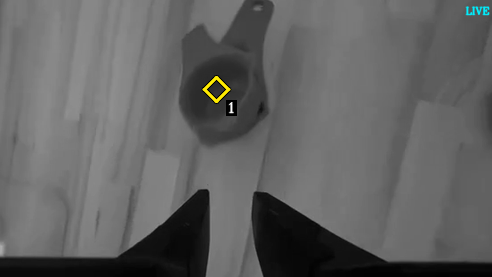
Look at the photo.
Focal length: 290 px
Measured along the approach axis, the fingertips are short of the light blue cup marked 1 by 0.18 meters.
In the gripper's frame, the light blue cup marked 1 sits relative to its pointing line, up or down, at 0.02 meters up.
